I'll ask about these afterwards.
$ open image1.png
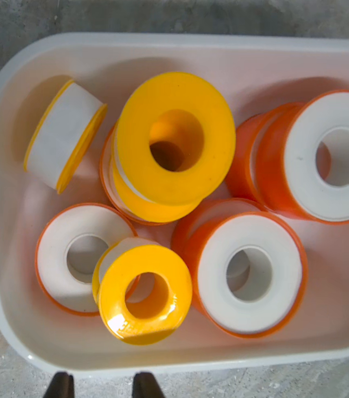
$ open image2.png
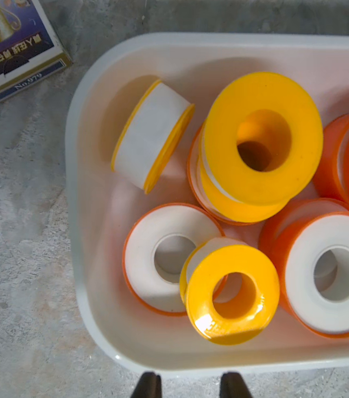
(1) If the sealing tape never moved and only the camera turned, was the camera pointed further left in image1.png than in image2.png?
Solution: No
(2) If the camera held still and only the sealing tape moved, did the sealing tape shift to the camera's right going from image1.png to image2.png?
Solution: Yes
